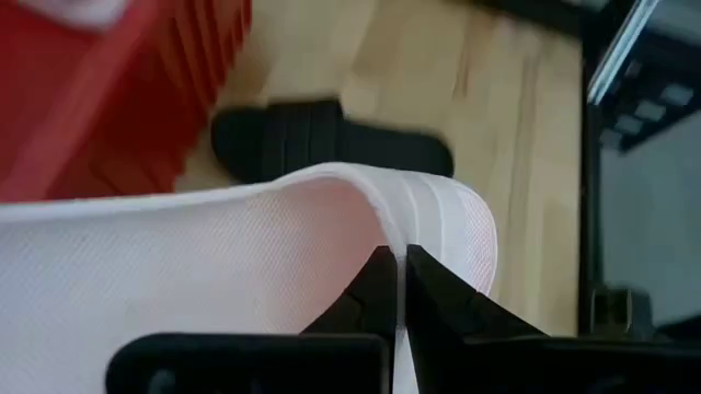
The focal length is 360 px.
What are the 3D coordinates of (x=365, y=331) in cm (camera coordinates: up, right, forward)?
(-2.1, 0.2, 5.8)

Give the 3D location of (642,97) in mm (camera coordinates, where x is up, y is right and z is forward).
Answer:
(179, 504, 612)

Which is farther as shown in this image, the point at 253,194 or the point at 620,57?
the point at 620,57

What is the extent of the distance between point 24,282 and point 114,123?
0.306ft

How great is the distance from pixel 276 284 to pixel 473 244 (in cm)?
9.1

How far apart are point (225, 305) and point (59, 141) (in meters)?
0.112

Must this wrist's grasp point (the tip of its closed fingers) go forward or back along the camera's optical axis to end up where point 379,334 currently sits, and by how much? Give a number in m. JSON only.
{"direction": "back", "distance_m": 0.051}

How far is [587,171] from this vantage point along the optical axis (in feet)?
1.565

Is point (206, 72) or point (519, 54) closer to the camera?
point (206, 72)

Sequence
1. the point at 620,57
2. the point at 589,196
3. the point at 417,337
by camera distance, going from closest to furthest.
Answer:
the point at 417,337
the point at 589,196
the point at 620,57

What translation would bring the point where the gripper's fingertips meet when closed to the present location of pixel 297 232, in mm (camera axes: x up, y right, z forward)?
(6, -33, 32)

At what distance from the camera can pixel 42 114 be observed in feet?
1.200

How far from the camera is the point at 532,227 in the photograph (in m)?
0.431

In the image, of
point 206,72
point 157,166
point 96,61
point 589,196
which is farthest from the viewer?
point 589,196

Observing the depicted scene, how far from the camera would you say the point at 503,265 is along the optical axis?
0.404 meters

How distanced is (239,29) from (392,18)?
0.228 m

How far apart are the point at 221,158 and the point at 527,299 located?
36.9cm

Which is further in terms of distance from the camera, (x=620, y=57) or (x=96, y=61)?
(x=620, y=57)

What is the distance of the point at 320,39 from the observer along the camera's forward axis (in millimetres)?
483

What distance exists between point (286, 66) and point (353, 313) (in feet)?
1.467

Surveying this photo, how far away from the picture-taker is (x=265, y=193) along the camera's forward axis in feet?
0.455

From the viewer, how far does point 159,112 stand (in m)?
0.275

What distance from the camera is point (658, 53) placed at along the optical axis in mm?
562

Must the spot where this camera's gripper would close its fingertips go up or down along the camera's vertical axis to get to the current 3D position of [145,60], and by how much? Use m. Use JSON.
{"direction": "up", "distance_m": 0.101}

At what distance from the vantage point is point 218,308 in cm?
14.9

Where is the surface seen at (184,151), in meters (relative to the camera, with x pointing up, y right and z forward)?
(0.051, -0.175, 0.365)

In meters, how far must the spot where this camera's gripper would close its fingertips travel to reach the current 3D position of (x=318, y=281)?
0.043
